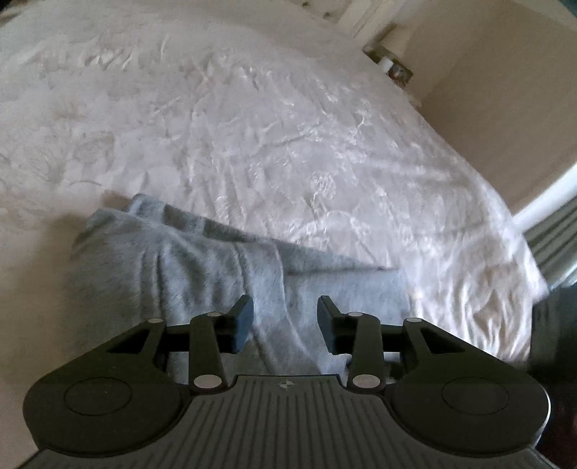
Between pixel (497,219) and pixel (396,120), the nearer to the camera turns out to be pixel (497,219).
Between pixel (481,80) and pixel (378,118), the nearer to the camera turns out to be pixel (378,118).
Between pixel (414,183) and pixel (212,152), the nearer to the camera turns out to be pixel (212,152).
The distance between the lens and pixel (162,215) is 24.8 centimeters.
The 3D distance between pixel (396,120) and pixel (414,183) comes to 32.6 centimeters.
